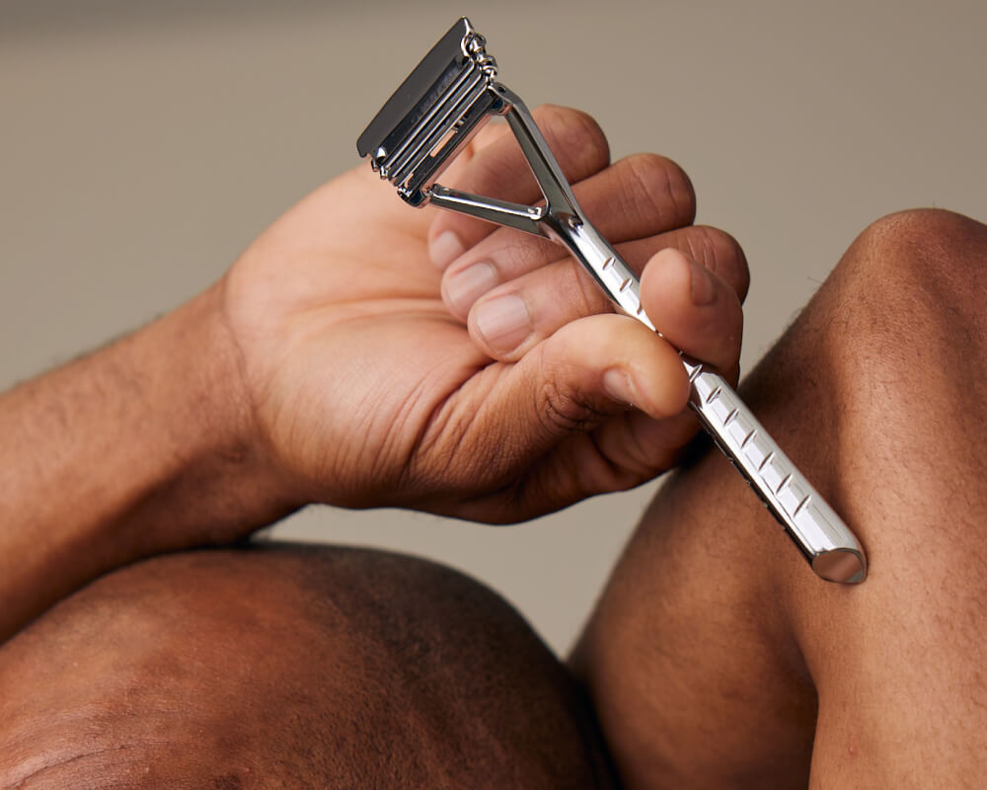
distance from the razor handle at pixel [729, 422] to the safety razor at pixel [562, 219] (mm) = 70
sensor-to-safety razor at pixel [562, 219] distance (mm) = 390
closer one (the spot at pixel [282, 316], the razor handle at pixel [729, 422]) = razor handle at pixel [729, 422]
